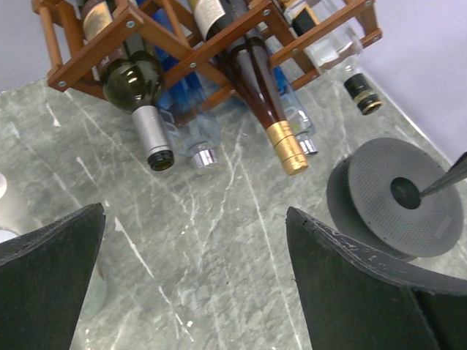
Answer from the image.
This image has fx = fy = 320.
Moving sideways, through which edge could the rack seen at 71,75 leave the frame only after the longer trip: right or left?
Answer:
Right.
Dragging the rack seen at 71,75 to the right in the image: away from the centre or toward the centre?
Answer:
Toward the centre.
